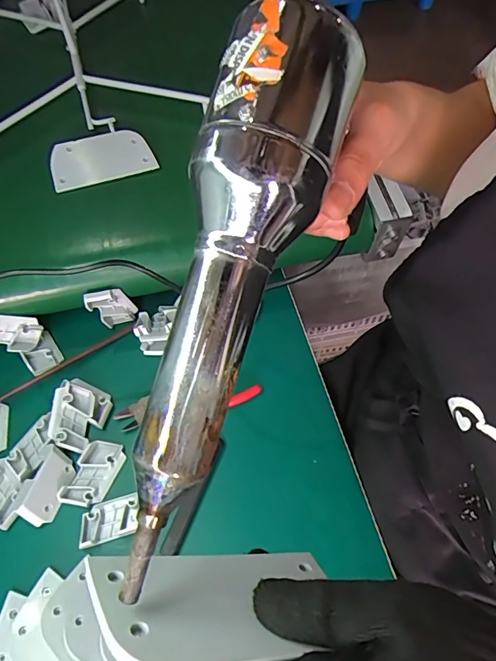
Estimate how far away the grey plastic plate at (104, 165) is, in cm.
51.0
